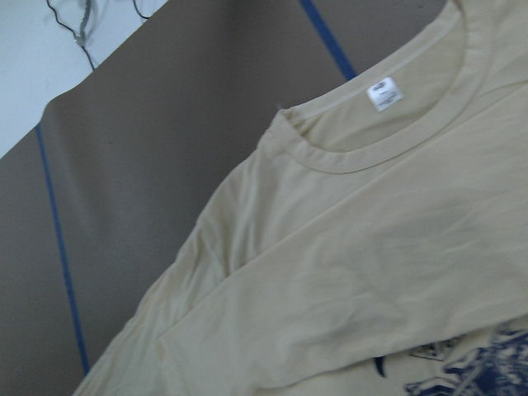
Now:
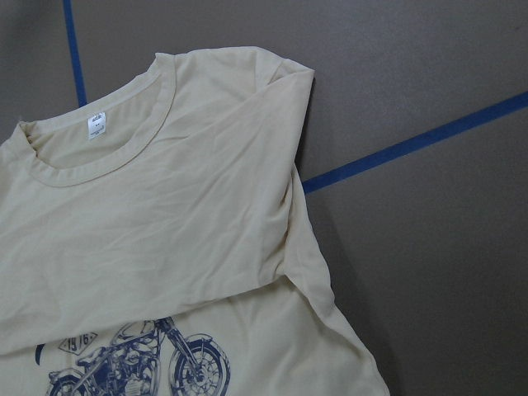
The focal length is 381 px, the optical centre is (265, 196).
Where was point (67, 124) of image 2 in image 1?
[338, 100]
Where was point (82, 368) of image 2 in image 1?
[455, 375]
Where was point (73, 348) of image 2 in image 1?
[433, 353]
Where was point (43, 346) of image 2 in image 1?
[385, 355]
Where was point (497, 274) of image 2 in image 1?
out of view
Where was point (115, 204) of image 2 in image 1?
[446, 177]
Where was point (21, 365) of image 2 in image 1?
[359, 379]
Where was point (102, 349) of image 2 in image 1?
[479, 350]
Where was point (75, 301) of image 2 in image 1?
[426, 298]
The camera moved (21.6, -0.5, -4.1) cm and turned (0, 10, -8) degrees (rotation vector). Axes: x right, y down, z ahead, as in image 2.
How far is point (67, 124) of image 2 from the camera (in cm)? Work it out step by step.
In image 1: (338, 100)
Lens distortion: small
Without the rotation = (338, 100) rotated by (0, -10, 8) degrees = (283, 108)
Shift in x = 283 − 67 = 216 px
Pixels from centre = 283 − 265 = 18 px
Depth = (focal length × move right − pixels from centre × move ahead) ÷ shift = (381 × 21.6 − 18 × (-4.1)) ÷ 216 = (8229.6 − (-73.8)) ÷ 216 = 8303.4 ÷ 216 = 38.4 cm
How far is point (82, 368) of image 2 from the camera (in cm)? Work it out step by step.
In image 1: (455, 375)
Lens distortion: small
Without the rotation = (455, 375) rotated by (0, -10, 8) degrees = (354, 383)
Shift in x = 354 − 82 = 272 px
Pixels from centre = 354 − 265 = 89 px
Depth = (focal length × move right − pixels from centre × move ahead) ÷ shift = (381 × 21.6 − 89 × (-4.1)) ÷ 272 = (8229.6 − (-364.9)) ÷ 272 = 8594.5 ÷ 272 = 31.6 cm
